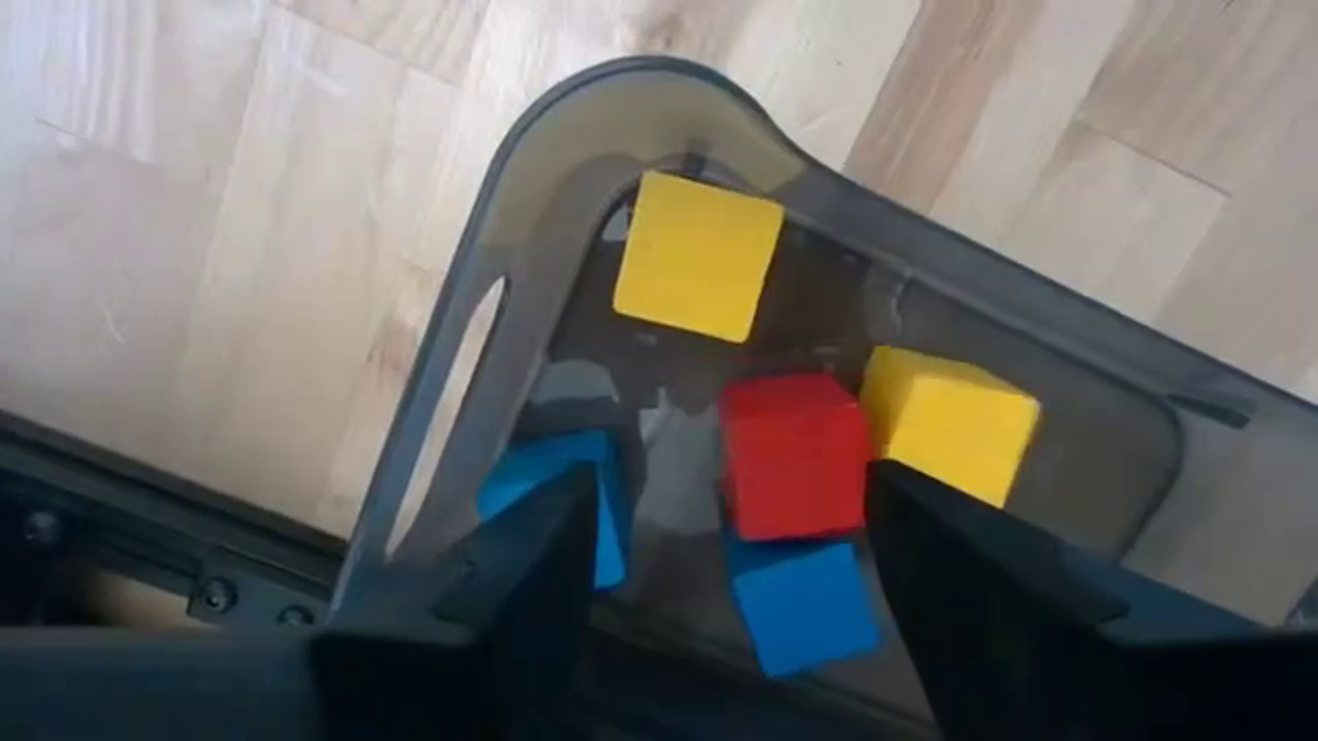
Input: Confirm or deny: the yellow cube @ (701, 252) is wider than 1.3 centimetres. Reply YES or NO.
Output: YES
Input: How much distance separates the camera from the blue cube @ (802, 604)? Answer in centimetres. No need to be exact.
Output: 16 centimetres
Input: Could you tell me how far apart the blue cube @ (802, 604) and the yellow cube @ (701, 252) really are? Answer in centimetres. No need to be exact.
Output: 9 centimetres
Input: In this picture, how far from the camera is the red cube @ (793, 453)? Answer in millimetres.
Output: 146 millimetres
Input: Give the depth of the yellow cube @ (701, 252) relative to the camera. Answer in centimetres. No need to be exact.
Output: 14 centimetres
